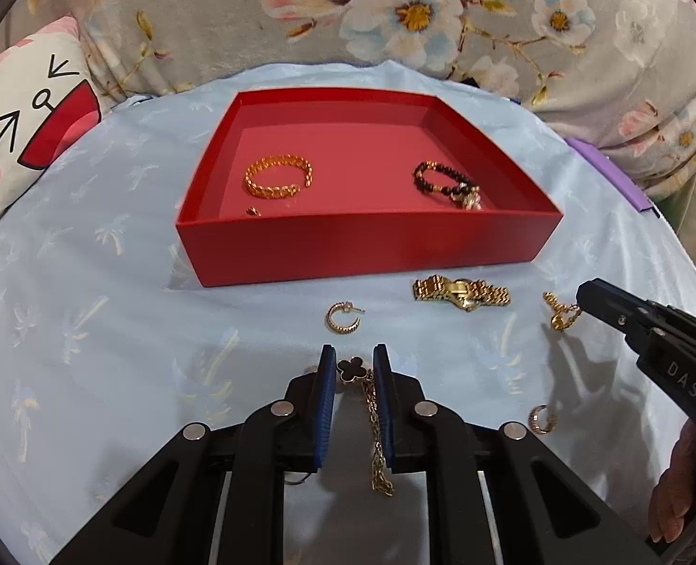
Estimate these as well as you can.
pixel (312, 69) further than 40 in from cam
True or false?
False.

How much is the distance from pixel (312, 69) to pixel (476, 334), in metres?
0.497 m.

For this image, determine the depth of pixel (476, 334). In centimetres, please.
15.5 cm.

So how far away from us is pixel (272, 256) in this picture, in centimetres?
14.7 cm.

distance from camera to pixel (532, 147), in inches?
14.4 in.

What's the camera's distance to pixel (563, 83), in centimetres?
39.5 cm.

